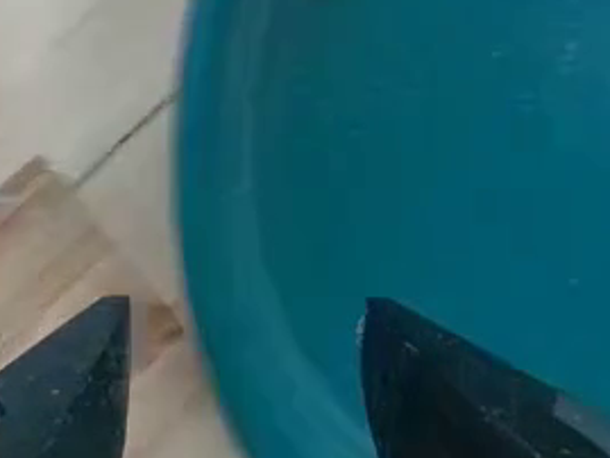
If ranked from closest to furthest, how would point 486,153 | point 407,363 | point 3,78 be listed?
point 407,363 → point 3,78 → point 486,153

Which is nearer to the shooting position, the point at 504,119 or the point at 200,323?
the point at 200,323

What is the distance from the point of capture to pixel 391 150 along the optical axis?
14.8cm

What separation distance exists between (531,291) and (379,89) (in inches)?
2.48

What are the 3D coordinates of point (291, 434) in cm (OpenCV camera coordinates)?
(-0.3, 4.1, 14.9)

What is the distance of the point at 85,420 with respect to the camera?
71mm

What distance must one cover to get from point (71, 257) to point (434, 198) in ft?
0.244

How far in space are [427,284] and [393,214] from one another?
0.061 ft

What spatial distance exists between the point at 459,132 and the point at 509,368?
78 millimetres

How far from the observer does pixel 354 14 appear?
13.7 cm

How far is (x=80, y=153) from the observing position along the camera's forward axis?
12.5cm

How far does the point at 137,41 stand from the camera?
4.99 inches

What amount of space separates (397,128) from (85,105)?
0.061m

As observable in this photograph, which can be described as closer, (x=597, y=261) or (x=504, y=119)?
(x=504, y=119)

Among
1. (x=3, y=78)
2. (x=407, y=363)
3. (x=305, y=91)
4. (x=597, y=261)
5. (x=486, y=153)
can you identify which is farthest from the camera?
(x=597, y=261)

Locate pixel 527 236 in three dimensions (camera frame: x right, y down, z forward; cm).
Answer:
(4.8, 0.2, 17.1)

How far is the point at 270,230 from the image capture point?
13.9 cm

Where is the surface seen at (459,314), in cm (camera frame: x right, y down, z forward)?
(3.2, 1.8, 16.7)

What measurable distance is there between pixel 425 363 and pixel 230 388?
0.061 meters

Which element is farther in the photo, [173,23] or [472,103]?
[472,103]

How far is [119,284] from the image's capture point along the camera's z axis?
0.441 ft

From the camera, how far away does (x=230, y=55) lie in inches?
4.90

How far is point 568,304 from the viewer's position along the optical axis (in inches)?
7.17
